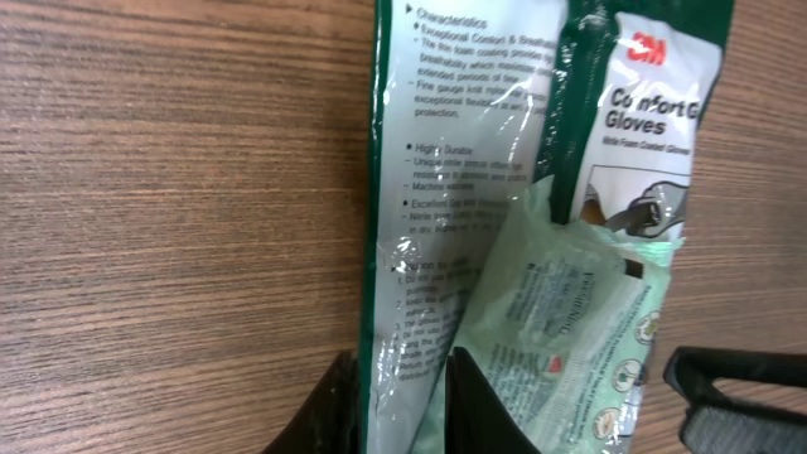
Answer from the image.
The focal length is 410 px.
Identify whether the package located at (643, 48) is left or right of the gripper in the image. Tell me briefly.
Looks like right.

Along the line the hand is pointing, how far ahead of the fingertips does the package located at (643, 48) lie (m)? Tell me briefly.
0.067m along the approach axis.

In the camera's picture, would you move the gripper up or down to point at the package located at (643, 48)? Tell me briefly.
I'd say up.

